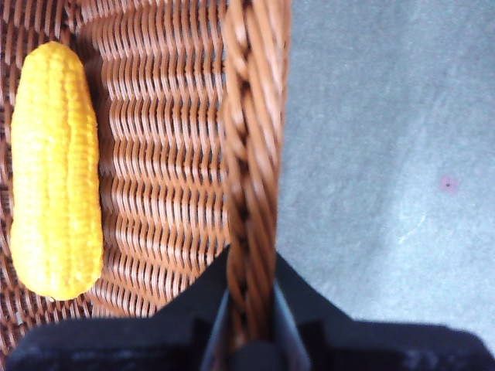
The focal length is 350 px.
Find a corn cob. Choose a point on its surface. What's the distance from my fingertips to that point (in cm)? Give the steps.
Where the fingertips would meet: pixel (256, 268), depth ~ 12.3 cm
Corn cob: pixel (53, 169), depth ~ 19.1 cm
Ahead = object depth - fingertip depth = 19.1 - 12.3 = 6.8 cm
Right of the fingertips ~ -11.0 cm
Down from the fingertips ~ -3.8 cm
Straight-line distance = sqrt(ahead**2 + right**2 + down**2) = sqrt(6.8**2 + (-11.0)**2 + (-3.8)**2) = 13.5 cm
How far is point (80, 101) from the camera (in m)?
0.200
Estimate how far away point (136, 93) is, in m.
0.196
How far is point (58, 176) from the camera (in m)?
0.192
